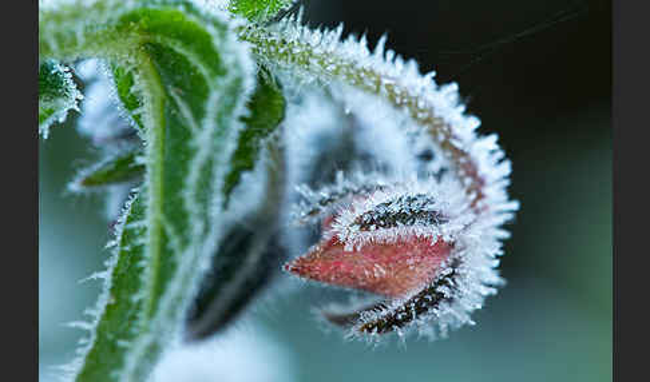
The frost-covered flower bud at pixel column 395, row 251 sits 9.4 cm from the camera.
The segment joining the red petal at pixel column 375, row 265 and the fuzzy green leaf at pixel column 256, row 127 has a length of 1.4 cm.
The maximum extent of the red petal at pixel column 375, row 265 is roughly 1.2 cm.
